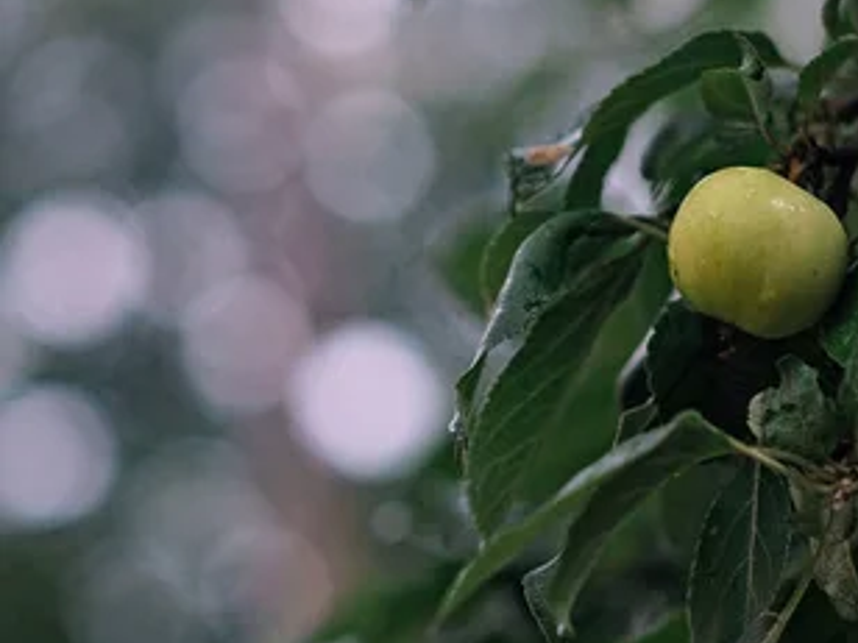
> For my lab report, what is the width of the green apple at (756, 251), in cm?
I'd put it at 4.1cm.
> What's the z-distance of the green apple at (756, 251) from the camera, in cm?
Roughly 66.0cm.
